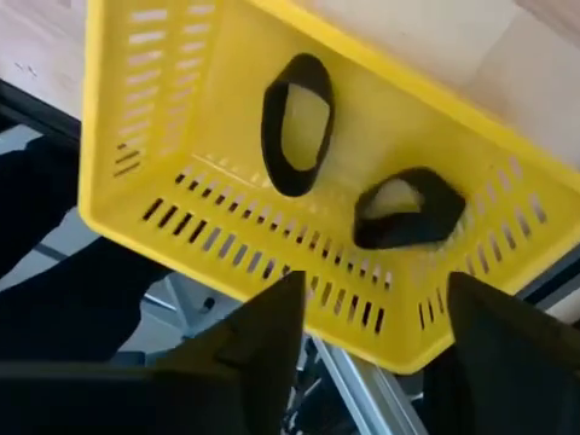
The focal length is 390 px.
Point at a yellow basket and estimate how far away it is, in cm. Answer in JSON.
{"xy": [169, 230], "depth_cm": 16.5}
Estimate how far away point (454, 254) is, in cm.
16.7
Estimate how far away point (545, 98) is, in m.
0.147
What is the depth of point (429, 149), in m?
0.167
